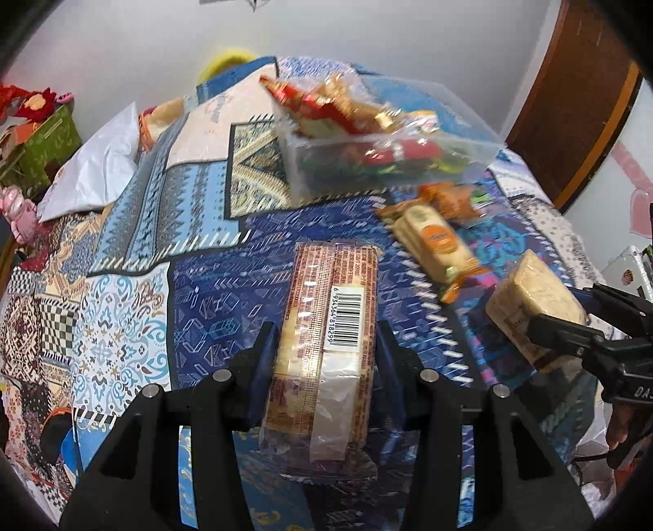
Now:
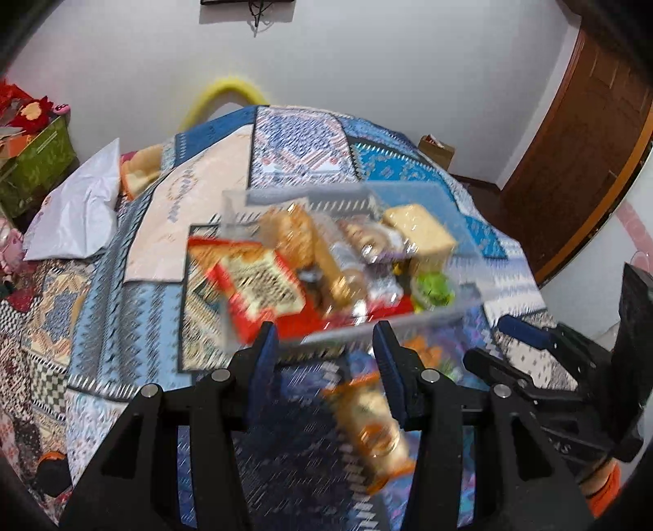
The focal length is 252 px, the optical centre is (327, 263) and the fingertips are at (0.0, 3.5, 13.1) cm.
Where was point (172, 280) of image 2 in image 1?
[216, 159]
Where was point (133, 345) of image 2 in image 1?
[175, 209]
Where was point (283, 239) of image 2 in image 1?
[330, 95]
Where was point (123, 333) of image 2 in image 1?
[164, 203]
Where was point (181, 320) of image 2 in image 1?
[227, 183]
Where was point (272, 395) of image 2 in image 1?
[327, 222]
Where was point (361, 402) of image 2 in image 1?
[416, 208]
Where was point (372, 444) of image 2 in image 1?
[434, 242]
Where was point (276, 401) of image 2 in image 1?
[331, 225]
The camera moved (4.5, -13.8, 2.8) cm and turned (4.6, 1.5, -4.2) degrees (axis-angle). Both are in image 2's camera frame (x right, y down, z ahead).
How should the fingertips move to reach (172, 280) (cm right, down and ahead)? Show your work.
Same point in image 1: (216, 159)
Lens distortion: too large to triangulate
Depth: about 25.2 cm
Right of the camera: about -18.1 cm
Down from the camera: about 1.9 cm
Offset = (right, down, depth) - fingertips = (-18.1, 1.9, 25.2) - (0.0, 3.5, 13.1) = (-18.1, -1.6, 12.1) cm
Is that point where the fingertips would close? no
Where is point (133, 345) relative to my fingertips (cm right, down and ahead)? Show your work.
Same point in image 1: (175, 209)
Lens distortion: too large to triangulate
Depth: about 20.0 cm
Right of the camera: about -20.8 cm
Down from the camera: about 8.8 cm
Offset = (right, down, depth) - fingertips = (-20.8, 8.8, 20.0) - (0.0, 3.5, 13.1) = (-20.8, 5.3, 6.9) cm
Is that point where the fingertips would close? no
